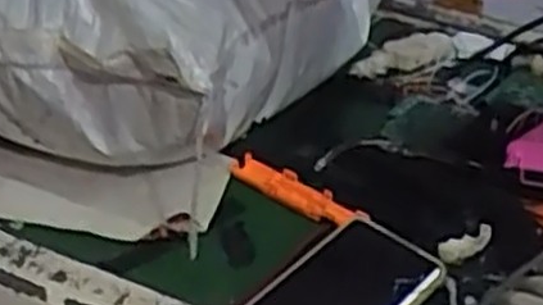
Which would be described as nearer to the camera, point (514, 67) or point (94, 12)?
point (94, 12)

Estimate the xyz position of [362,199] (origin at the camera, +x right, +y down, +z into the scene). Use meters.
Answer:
(0.067, 0.035, 0.703)

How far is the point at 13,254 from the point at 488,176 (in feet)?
1.102

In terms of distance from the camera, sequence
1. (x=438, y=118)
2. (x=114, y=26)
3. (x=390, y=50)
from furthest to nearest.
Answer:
(x=390, y=50), (x=438, y=118), (x=114, y=26)

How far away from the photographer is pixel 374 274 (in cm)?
62.1

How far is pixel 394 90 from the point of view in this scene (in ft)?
2.827

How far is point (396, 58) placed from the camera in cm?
88.3

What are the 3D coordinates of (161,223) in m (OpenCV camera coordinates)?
(-0.077, 0.050, 0.666)

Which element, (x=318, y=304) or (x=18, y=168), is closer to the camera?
(x=318, y=304)

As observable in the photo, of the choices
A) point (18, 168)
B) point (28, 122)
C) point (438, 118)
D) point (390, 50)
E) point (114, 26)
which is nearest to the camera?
point (114, 26)

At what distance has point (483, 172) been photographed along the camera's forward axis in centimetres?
70.1

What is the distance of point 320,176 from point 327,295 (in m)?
0.136

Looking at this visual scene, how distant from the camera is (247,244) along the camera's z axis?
669 millimetres

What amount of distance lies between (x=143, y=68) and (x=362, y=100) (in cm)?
35.3

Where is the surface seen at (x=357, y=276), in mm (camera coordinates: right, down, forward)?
(56, 81, 621)

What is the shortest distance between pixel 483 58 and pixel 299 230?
0.329m

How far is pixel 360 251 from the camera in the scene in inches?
25.25

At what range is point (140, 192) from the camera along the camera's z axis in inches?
27.71

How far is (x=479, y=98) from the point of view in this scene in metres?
0.815

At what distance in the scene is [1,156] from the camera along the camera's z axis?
71.9 centimetres

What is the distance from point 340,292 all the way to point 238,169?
0.161 m

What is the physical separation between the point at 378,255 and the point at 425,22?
0.396 meters

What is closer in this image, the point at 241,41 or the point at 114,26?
the point at 114,26
